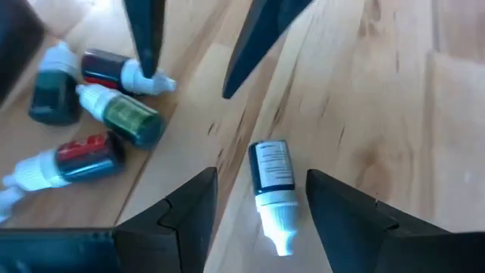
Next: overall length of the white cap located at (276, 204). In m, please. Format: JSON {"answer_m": 0.027}
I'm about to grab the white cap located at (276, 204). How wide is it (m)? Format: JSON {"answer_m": 0.015}
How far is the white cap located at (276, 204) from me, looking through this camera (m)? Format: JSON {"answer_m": 0.102}
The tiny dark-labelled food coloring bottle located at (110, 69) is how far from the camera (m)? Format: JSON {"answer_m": 0.127}
